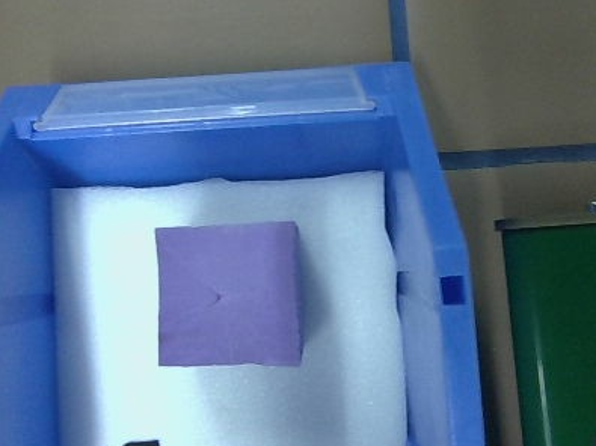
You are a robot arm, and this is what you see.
> Along the viewing direction, how far away is the spot at x=584, y=369 (m)? Answer in JSON.
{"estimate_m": 0.307}
> Depth reading at the spot at x=418, y=282 (m)? Answer in JSON.
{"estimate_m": 0.285}
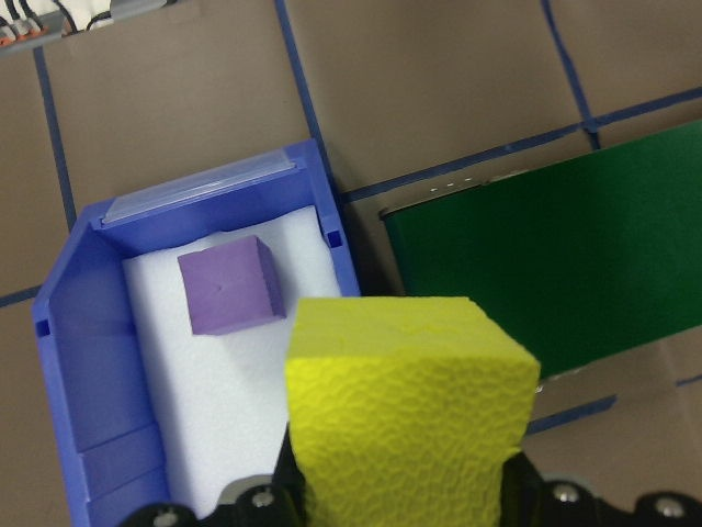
> Along the viewing direction, how far away is the spot at x=77, y=160 (m)? Answer in JSON.
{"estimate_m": 0.479}
> Depth reading at the spot at x=204, y=329 (m)? Answer in JSON.
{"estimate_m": 0.362}
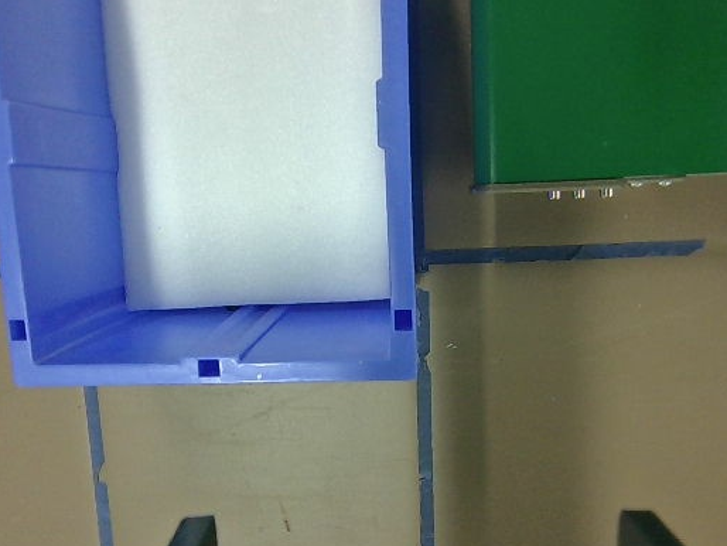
> Along the viewing direction, how far away is the spot at x=154, y=416 (m)? Answer in JSON.
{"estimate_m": 0.475}
> Depth reading at the spot at x=584, y=326 (m)? Answer in JSON.
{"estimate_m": 0.439}
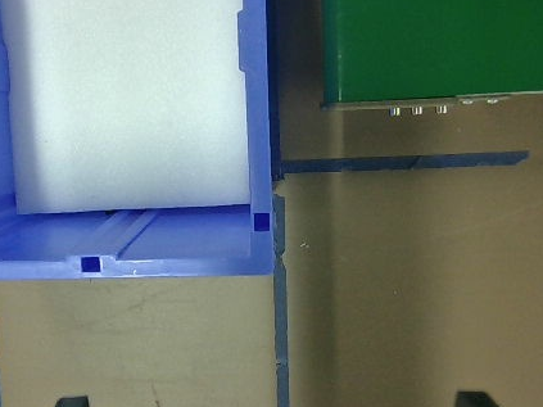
> Along the viewing direction, how far away is the spot at x=392, y=286 (m)? Answer in JSON.
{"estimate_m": 0.468}
> Depth reading at the spot at x=22, y=141 (m)? Answer in JSON.
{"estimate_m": 0.415}
